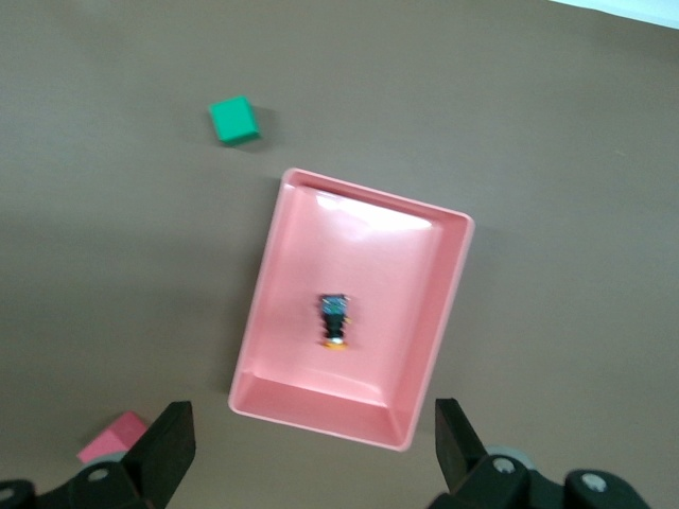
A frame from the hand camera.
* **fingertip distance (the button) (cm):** 42.3
